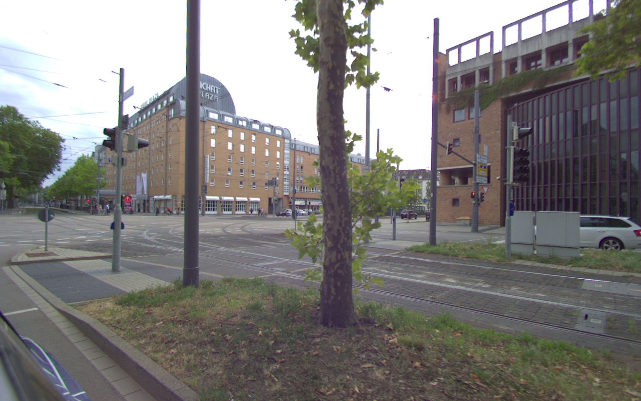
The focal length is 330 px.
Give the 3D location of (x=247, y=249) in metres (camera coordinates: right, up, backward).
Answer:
(-2.59, -1.84, -12.60)

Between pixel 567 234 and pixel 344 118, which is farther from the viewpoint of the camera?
pixel 567 234

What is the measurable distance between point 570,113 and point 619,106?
10.4ft

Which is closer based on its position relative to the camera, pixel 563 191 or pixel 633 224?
pixel 633 224

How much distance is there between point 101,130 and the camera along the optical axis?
7856 mm

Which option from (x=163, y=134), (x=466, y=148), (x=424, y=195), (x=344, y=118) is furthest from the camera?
(x=163, y=134)

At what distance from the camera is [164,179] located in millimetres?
71404

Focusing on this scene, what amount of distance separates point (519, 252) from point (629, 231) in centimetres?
480

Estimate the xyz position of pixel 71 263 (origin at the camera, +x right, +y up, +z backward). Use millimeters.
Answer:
(-6257, -1587, -8529)

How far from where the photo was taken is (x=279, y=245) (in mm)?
14276

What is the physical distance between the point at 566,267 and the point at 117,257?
12.9 metres

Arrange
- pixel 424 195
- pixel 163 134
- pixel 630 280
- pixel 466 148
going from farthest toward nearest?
pixel 163 134 → pixel 424 195 → pixel 466 148 → pixel 630 280

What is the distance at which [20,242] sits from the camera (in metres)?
14.4

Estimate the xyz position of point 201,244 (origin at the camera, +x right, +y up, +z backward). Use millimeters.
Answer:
(-4981, -1892, -14553)

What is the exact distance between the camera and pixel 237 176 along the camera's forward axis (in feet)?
253

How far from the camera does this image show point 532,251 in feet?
36.3

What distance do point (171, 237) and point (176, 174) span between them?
53516 mm

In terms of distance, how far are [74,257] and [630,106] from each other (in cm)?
3781

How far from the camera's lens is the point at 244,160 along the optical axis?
258 feet

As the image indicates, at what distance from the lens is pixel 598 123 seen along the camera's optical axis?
25279mm

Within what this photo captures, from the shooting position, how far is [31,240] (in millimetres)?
15004

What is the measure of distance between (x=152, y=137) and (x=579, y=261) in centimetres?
8460

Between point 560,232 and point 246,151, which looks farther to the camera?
point 246,151
